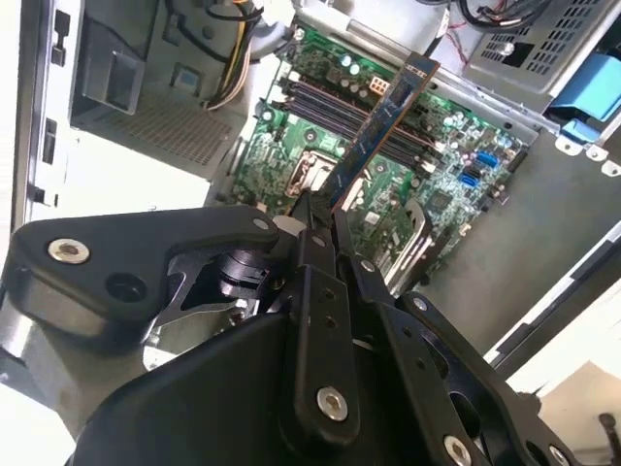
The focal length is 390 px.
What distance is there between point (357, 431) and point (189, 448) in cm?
2.6

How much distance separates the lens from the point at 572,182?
0.303 m

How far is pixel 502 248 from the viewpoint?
0.353m

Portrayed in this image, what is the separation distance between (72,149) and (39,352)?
19.0 cm

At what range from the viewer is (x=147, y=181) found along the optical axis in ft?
0.748

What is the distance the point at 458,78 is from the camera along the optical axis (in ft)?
1.131

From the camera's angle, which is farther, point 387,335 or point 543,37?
point 543,37

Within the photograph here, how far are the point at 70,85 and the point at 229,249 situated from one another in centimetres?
15.6

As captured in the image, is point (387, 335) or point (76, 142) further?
point (76, 142)

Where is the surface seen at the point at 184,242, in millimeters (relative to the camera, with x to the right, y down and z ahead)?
(-28, 2, 86)

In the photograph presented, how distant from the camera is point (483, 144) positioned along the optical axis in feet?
1.182

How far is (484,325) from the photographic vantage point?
0.339 m

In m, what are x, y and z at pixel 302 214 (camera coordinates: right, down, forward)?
(-0.003, -0.007, 0.149)

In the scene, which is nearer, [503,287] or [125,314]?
[125,314]

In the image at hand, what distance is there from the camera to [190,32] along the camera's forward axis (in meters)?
0.323

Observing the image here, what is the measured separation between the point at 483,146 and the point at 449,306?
0.534 ft

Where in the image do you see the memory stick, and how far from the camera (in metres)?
(378, 131), 0.148 metres

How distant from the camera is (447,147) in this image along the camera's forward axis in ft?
1.188
